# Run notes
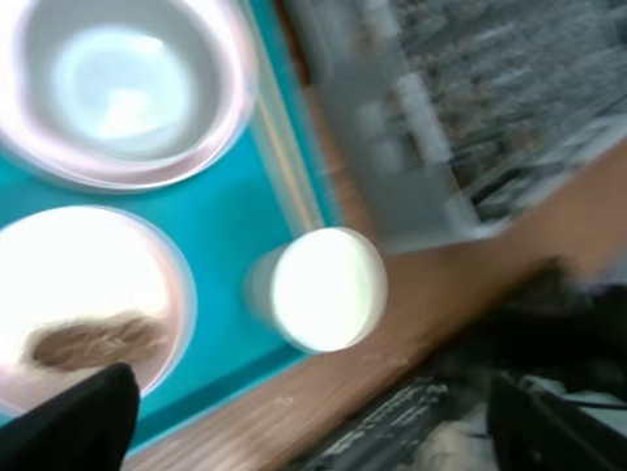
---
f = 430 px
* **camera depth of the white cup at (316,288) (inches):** 11.7
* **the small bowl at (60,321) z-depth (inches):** 10.4
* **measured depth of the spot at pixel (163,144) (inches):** 12.3
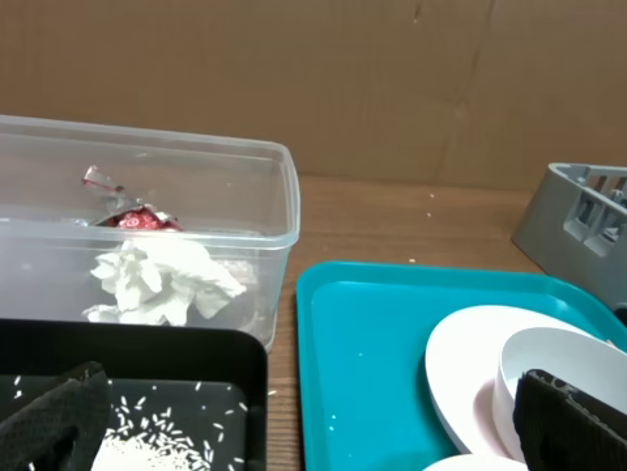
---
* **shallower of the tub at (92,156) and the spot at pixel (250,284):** spot at pixel (250,284)
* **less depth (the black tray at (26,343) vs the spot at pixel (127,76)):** black tray at (26,343)
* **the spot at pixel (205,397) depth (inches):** 10.9
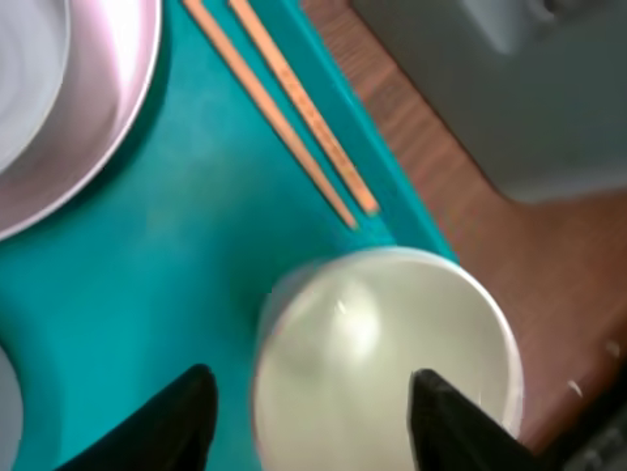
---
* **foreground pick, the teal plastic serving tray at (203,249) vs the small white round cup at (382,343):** small white round cup
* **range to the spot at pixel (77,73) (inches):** 6.3
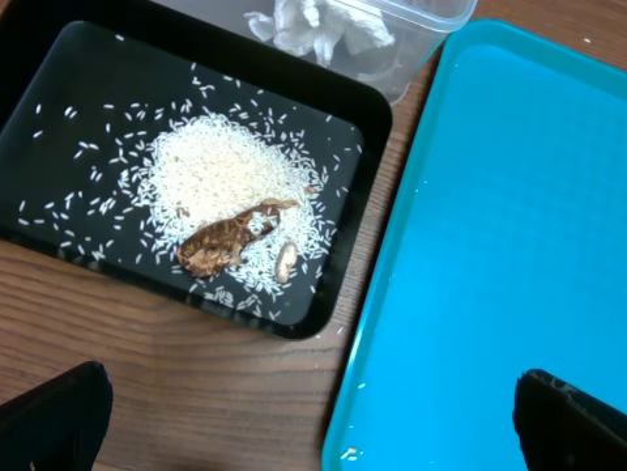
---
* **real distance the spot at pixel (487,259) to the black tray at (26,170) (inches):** 13.5
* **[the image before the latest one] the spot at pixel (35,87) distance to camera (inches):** 6.3
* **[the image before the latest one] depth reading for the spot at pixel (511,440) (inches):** 2.5
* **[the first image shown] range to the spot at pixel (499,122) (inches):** 19.5
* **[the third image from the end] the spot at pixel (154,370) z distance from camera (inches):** 11.0
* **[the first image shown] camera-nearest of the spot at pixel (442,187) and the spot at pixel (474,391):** spot at pixel (442,187)
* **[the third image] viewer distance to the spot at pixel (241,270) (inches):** 7.3
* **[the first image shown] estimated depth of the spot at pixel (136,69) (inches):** 12.2
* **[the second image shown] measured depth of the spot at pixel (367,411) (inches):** 11.2
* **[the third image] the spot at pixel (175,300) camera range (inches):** 7.1
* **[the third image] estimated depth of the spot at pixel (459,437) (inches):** 2.6
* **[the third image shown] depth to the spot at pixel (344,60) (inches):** 7.7
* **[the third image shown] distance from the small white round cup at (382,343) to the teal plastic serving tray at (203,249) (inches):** 3.6
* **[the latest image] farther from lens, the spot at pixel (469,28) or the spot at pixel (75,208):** spot at pixel (469,28)
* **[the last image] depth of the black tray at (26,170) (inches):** 11.5
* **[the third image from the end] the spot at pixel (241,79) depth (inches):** 21.5
